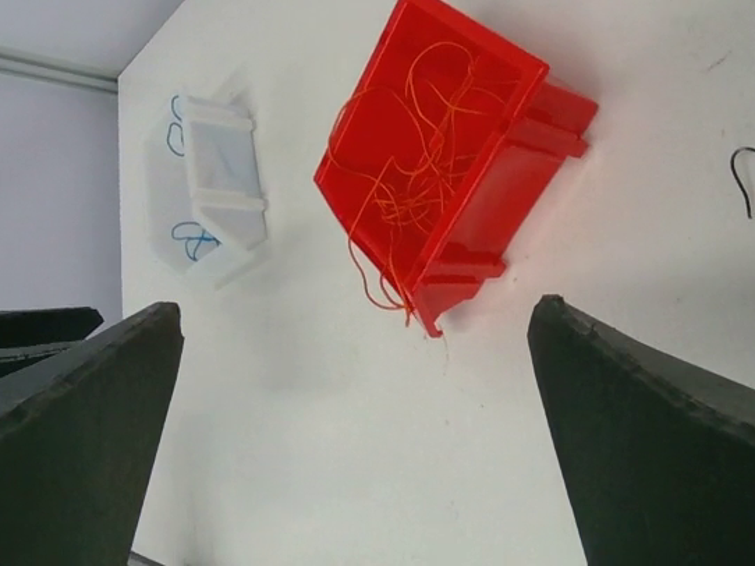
Would the red bin at (456, 134) make it through a 0.09 m-wide passage? Format: JSON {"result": false}
